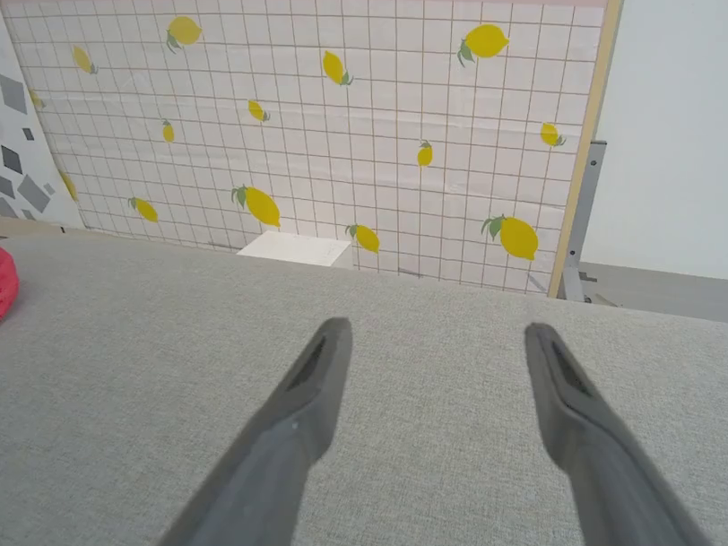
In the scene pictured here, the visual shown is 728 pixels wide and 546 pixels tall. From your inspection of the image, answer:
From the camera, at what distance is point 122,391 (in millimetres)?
318

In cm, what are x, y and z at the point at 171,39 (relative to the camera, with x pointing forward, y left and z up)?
(93.9, 37.9, 46.6)

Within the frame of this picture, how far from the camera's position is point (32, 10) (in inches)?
39.90

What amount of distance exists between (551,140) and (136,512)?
0.797 m

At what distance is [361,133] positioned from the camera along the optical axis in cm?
89.9

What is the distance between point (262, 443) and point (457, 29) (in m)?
0.829

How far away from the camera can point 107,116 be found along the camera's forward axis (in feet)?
3.568

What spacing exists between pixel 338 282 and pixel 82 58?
951 millimetres

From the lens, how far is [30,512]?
245 mm

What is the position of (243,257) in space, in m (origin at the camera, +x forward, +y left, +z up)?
(0.509, 0.131, 0.016)

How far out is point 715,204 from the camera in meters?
0.878

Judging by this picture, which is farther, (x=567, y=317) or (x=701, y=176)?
(x=701, y=176)

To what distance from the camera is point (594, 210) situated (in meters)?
0.977

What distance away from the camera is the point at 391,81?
0.831 meters

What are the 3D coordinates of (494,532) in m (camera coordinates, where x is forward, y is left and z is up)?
(0.211, -0.066, -0.131)

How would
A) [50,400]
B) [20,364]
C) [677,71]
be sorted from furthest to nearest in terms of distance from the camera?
[677,71] → [20,364] → [50,400]

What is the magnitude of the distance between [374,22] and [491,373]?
709 millimetres

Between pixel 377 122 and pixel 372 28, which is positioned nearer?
pixel 372 28

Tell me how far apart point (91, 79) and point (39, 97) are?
0.585 ft

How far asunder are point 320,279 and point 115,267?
221 millimetres

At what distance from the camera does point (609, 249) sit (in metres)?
1.007

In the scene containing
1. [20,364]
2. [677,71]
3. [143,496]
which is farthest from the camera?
[677,71]
